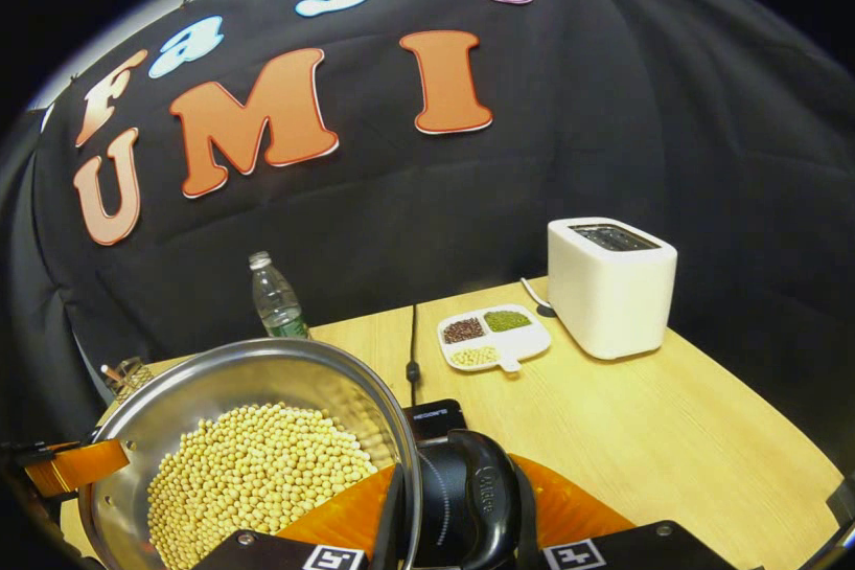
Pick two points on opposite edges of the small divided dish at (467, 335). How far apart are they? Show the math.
Actual span ≈ 14.8 cm
Edges: (444, 352), (546, 329)
Span in pixels = √((546 − 444)² + (352 − 329)²) = 105 px
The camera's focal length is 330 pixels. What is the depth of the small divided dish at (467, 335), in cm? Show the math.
Distance = focal length × actual span / span in pixels = 330 × 14.8 / 105 = 46.5 cm
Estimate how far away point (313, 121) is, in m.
0.48
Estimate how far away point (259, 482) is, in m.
0.16
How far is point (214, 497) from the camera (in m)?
0.15
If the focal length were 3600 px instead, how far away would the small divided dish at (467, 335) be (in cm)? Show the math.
Distance = focal length × actual span / span in pixels = 3600 × 14.8 / 105 = 507.4 cm
